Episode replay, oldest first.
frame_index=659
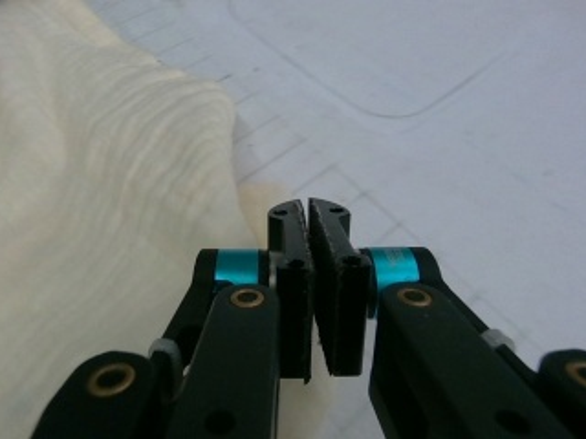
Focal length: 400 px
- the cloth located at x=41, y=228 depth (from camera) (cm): 15.7
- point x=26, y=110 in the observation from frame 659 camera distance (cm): 18.0
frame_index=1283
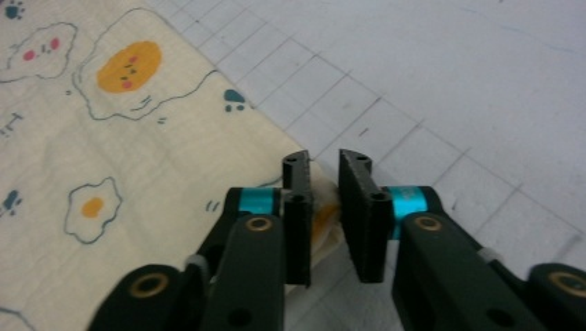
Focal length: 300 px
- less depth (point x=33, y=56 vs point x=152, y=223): point x=152, y=223
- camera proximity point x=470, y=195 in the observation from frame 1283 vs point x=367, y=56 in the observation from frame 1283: point x=470, y=195 in the observation from frame 1283
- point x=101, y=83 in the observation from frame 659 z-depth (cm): 18.8
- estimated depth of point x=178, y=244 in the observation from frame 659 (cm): 15.0
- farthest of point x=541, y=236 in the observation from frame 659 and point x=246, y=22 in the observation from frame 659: point x=246, y=22 in the observation from frame 659
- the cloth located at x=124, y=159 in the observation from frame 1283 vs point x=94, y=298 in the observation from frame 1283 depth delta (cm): 2.6
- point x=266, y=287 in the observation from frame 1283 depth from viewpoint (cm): 4.9
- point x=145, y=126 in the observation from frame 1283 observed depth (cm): 14.9
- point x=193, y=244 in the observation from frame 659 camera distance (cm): 14.7
